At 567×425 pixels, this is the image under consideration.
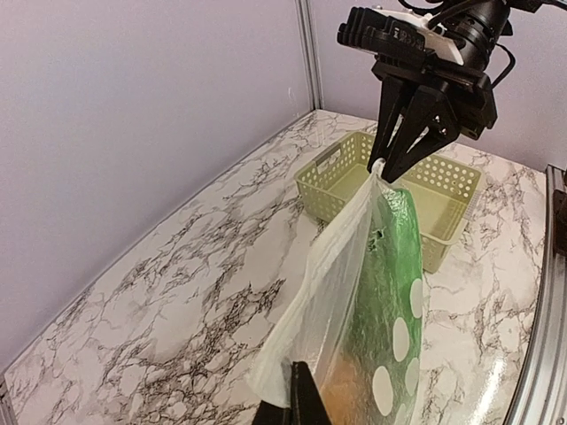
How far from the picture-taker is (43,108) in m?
0.36

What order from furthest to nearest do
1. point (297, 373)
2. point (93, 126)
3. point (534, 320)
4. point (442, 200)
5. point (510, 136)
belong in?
1. point (510, 136)
2. point (442, 200)
3. point (93, 126)
4. point (534, 320)
5. point (297, 373)

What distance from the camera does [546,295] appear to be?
346 millimetres

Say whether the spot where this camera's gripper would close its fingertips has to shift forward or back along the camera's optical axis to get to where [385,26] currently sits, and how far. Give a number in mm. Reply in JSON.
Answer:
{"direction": "forward", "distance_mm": 38}

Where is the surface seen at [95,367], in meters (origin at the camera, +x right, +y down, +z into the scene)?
(-0.319, 0.245, 0.379)

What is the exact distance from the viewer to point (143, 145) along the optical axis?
0.55 metres

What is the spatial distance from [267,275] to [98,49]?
503 millimetres

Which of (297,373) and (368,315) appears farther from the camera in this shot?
(368,315)

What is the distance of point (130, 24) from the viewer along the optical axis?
423 millimetres

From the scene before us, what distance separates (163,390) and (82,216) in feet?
1.18

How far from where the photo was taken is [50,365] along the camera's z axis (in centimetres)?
38.1

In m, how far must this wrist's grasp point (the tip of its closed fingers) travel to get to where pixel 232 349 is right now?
0.34

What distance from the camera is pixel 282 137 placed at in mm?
804

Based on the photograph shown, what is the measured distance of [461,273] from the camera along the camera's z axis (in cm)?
41.5

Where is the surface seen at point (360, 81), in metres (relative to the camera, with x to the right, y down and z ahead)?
(0.208, -0.400, 0.797)

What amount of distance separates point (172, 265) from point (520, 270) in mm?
617

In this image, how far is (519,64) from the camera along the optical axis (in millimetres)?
480

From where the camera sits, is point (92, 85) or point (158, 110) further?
point (158, 110)

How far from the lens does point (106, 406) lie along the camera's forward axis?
0.33 meters

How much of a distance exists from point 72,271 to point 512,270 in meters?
0.82

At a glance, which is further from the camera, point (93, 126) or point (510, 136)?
point (510, 136)

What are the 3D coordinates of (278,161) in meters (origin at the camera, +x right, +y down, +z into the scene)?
(-0.025, -0.138, 0.716)

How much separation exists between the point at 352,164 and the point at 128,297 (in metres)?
0.53

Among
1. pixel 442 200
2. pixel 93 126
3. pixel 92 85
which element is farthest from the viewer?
pixel 442 200

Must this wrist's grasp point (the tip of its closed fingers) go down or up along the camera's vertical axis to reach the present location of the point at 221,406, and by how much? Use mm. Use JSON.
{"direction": "down", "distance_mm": 191}

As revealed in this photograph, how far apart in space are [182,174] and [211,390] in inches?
18.30

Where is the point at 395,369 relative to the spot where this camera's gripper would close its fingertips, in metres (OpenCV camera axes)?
(0.064, 0.039, 0.067)
